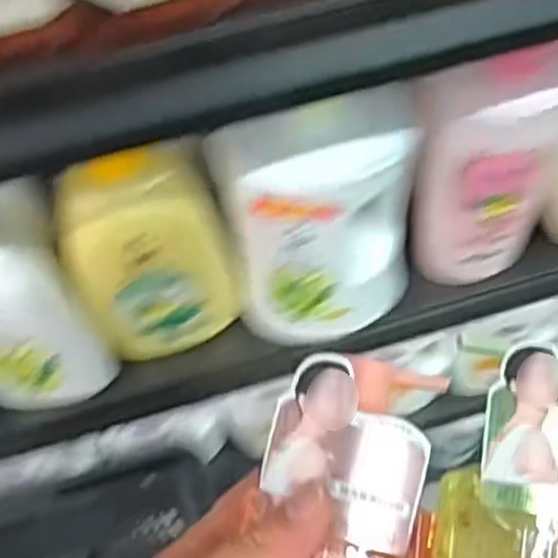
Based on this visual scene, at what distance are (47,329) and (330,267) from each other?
0.662 ft

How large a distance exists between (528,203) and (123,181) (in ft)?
1.021

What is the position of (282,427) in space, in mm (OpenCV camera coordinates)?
(1, 58, 296)

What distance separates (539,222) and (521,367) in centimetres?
38.1

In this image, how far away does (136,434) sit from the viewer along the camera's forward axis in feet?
2.824

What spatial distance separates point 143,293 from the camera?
0.562 m

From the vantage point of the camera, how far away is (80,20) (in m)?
0.334

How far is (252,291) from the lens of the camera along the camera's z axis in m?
0.615

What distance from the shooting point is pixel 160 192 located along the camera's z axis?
508 millimetres

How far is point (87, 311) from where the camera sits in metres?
0.567

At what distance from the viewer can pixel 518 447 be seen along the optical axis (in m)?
0.288

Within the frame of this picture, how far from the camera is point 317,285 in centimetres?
57.4

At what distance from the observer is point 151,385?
0.668 m

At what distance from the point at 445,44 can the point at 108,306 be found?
0.972 feet

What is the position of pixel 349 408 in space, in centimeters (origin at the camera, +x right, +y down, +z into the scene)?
(2.7, 5.0, 29.2)

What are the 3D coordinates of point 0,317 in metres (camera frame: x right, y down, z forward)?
(-0.182, 0.028, 0.524)

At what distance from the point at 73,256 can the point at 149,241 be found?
0.052m

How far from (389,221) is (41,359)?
0.270m
